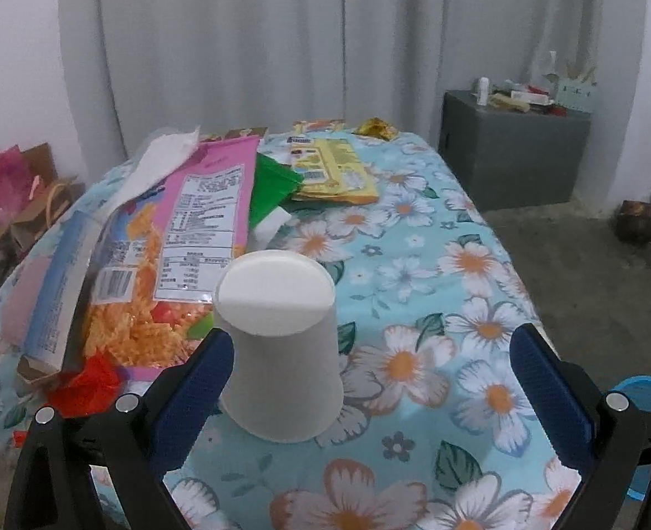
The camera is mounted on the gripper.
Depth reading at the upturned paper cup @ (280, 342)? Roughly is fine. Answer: Roughly 13 cm
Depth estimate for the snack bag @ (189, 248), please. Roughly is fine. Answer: Roughly 23 cm
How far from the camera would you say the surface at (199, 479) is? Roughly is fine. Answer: Roughly 14 cm
